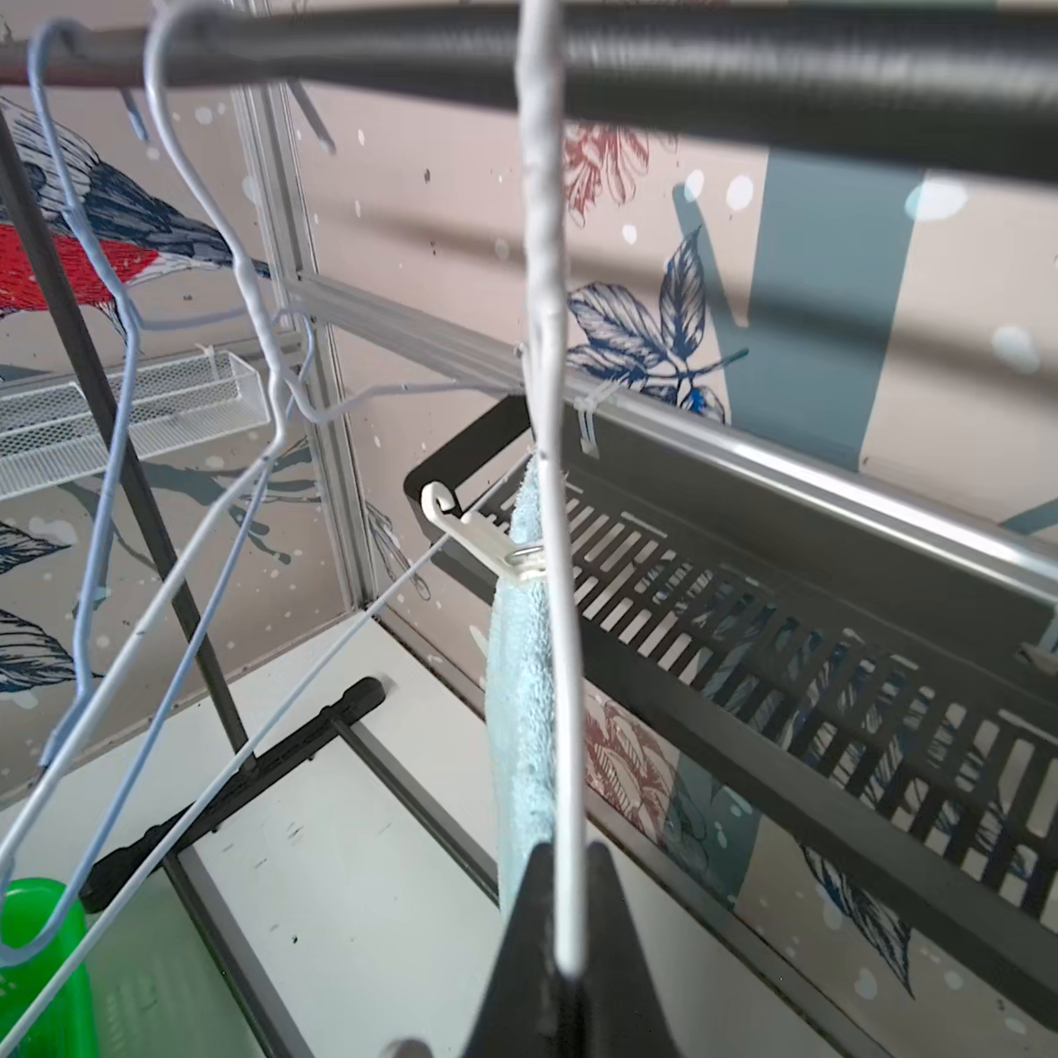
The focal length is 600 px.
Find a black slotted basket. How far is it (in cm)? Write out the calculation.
Position in the image: (1018, 801)
Endpoints: (818, 854), (942, 563)
Span in the image = sqrt((942 - 818)^2 + (854 - 563)^2) = 316 px
Physical span: about 13.8 cm
Distance = focal length * physical span / span in the image = 600 * 13.8 / 316 = 26.2 cm
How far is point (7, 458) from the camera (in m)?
0.537
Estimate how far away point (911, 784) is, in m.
0.274
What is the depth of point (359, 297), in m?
0.590
